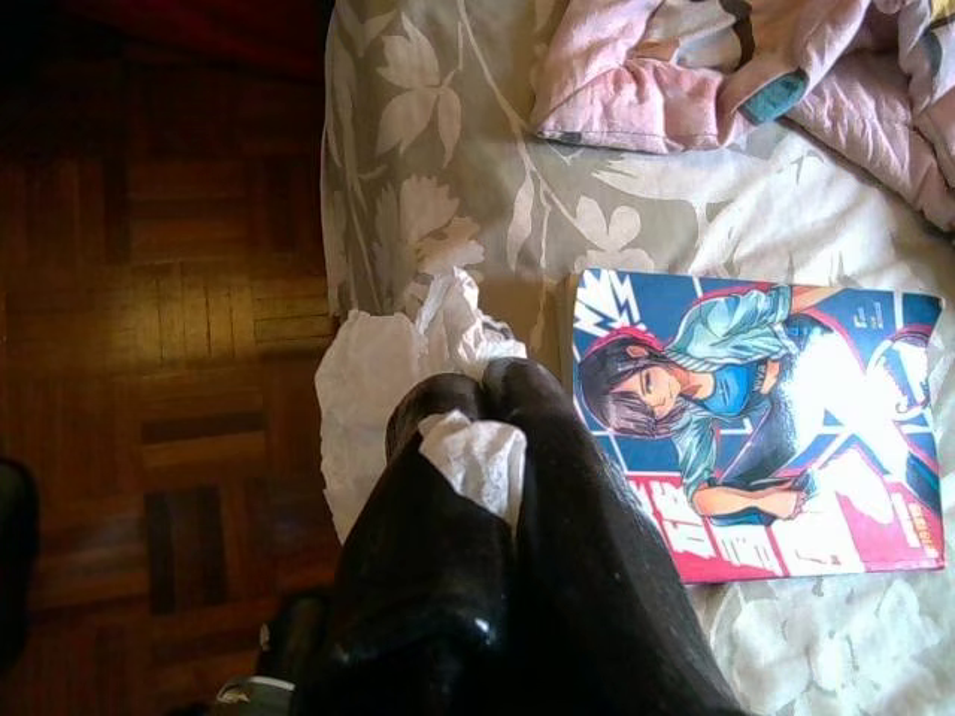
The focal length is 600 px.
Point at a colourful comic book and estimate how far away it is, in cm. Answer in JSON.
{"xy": [761, 410], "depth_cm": 31.3}
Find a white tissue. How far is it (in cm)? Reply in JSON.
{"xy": [379, 357], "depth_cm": 11.9}
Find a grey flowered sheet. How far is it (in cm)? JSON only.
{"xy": [439, 179], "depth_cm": 33.0}
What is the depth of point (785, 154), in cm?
34.7
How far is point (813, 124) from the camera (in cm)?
34.6
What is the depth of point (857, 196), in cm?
35.8
